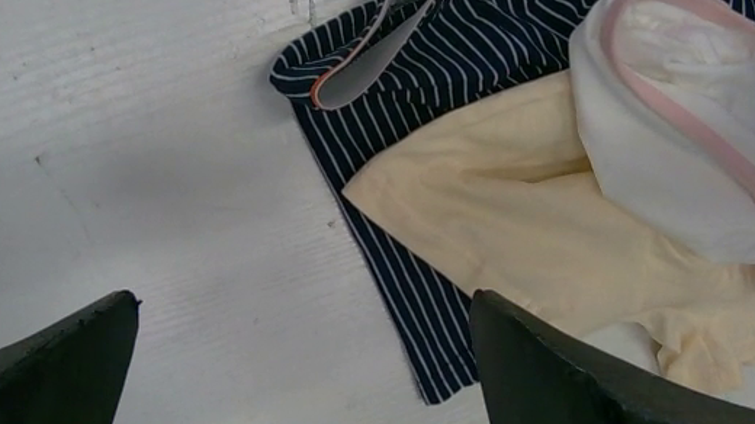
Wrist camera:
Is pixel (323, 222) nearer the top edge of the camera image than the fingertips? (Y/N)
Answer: Y
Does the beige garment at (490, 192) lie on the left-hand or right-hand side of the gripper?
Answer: right
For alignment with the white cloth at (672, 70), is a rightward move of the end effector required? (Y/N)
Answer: Y
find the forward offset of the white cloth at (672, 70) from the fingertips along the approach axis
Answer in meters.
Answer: ~0.098 meters
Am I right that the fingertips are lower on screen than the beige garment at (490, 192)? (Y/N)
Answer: Y
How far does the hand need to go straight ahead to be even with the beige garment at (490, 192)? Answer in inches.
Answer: ~3.7 inches
